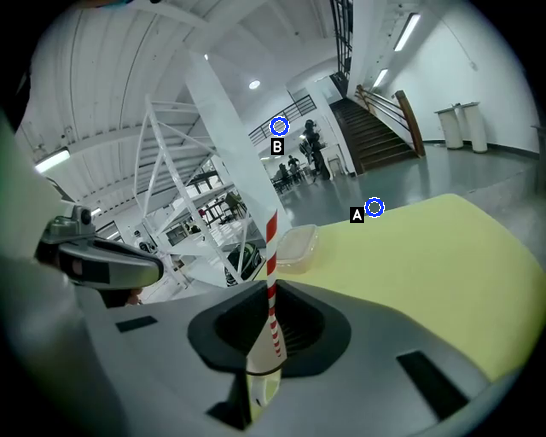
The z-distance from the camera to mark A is 1.05 m.
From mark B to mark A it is 6.58 m.
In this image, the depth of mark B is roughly 5.79 m.
